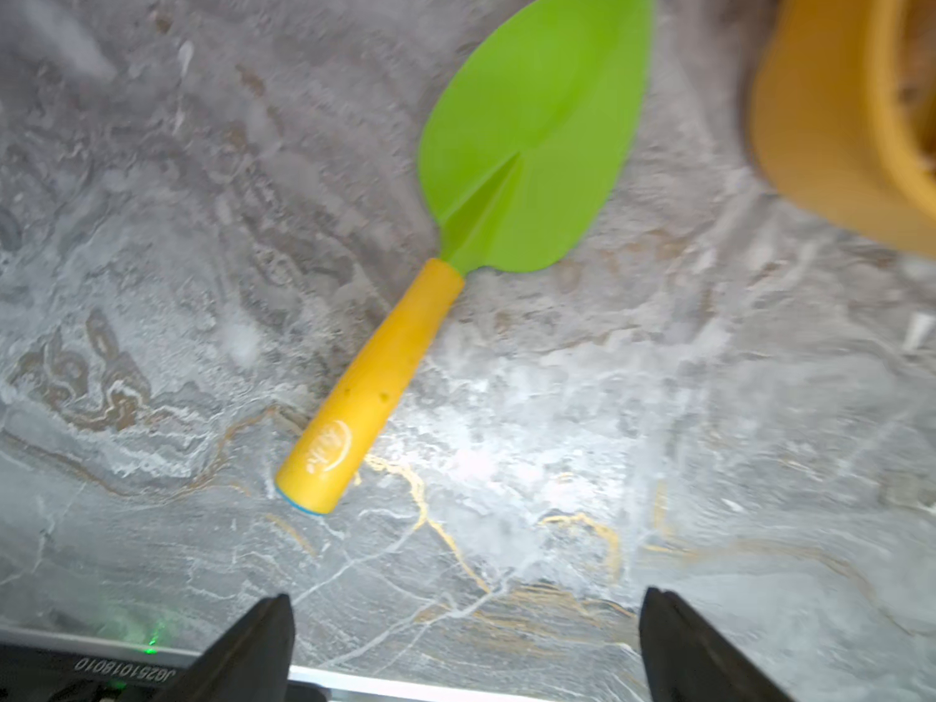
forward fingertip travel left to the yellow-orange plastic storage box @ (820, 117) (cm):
8.5
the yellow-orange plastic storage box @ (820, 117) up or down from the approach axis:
up
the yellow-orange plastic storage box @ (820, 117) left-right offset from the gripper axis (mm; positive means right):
+109
